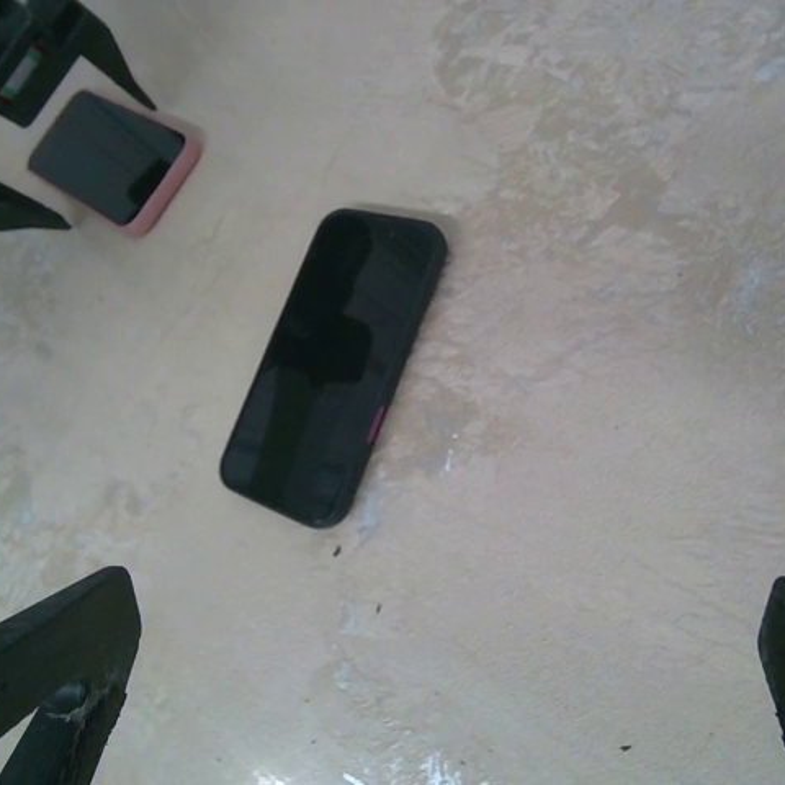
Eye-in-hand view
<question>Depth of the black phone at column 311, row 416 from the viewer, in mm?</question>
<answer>It's 300 millimeters away.</answer>
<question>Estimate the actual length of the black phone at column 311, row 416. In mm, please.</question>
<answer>close to 150 millimeters</answer>
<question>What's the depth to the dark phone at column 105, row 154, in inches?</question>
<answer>About 16.6 inches.</answer>
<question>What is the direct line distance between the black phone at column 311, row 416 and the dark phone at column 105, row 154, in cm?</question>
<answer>I get 26.3 centimeters.</answer>
